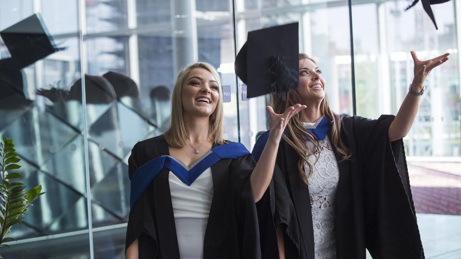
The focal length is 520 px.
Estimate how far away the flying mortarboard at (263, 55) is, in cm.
232.0
